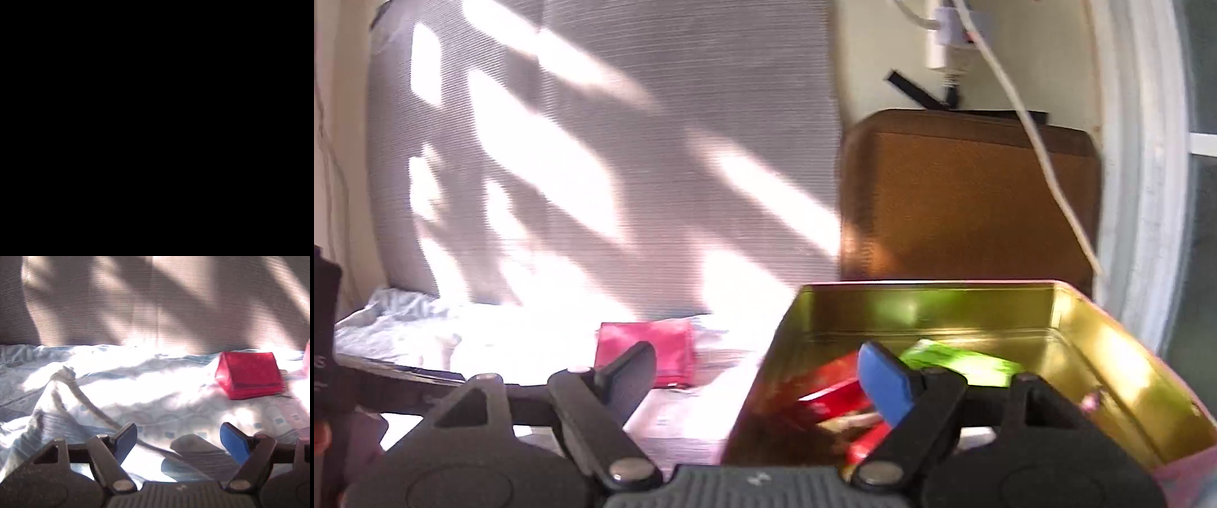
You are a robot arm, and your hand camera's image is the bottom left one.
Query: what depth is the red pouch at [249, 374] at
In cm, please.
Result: 24.5 cm
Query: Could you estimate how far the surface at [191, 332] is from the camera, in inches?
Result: 13.8 in
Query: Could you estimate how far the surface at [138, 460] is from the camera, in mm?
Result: 163 mm
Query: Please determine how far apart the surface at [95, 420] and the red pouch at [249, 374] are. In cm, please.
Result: 20.3 cm
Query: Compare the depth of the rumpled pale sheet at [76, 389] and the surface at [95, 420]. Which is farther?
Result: The rumpled pale sheet at [76, 389]
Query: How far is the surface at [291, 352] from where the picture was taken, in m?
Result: 0.343 m
